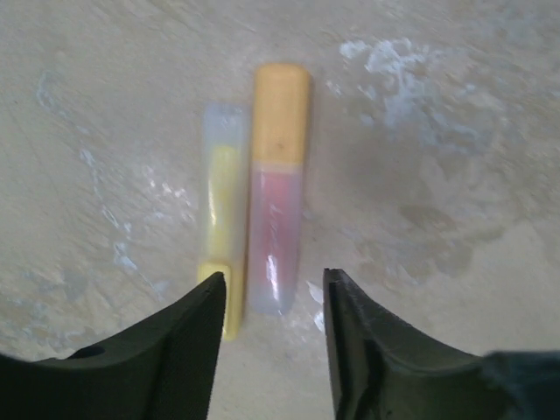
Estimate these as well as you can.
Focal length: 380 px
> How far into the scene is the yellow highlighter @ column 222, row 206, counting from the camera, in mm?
175
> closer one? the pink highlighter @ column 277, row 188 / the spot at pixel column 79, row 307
pink highlighter @ column 277, row 188
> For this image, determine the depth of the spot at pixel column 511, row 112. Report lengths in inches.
6.5
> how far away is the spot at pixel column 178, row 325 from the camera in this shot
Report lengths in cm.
9.0
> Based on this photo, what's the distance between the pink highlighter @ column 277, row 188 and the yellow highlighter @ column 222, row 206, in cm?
2.8
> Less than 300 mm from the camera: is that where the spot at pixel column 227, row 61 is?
Yes.
